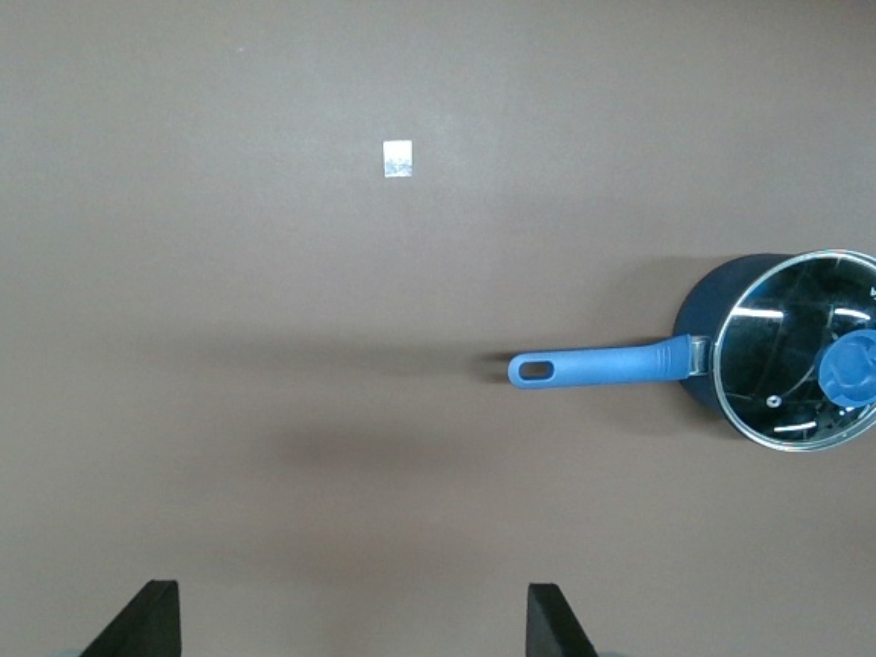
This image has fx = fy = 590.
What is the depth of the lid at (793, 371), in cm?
49.8
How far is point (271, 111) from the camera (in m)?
0.510
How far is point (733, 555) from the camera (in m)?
0.618
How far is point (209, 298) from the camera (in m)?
0.542
